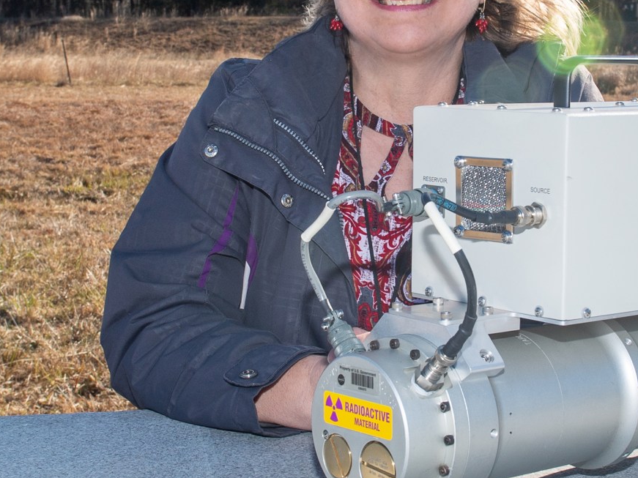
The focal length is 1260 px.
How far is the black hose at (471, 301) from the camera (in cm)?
171.8
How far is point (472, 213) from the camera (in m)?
1.755
